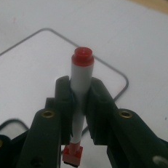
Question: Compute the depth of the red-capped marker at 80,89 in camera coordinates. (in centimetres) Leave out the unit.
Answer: 8.9

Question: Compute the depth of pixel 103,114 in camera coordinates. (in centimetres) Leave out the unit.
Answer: 7.7

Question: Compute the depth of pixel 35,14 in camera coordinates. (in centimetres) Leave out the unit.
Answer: 35.6

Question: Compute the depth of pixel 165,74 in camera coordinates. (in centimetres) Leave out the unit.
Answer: 26.6

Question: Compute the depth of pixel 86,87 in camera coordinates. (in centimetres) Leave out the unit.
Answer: 8.9

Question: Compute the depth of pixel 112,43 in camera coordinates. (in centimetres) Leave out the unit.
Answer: 30.4

